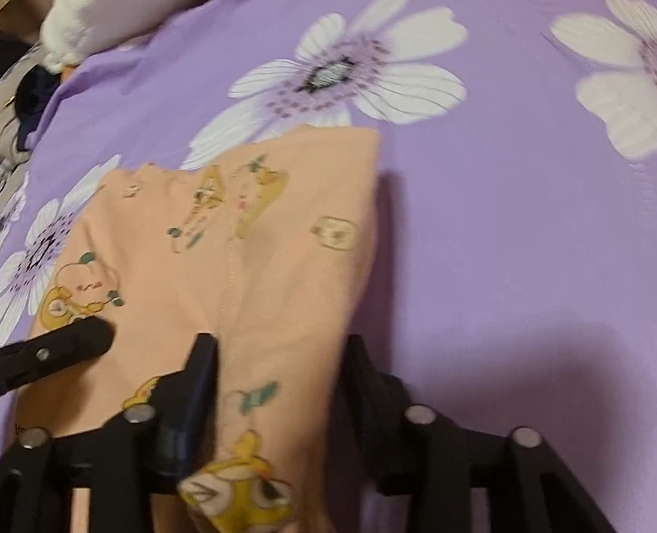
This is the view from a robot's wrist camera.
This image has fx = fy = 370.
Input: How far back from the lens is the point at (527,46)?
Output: roughly 0.197 meters
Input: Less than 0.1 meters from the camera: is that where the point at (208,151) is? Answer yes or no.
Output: no
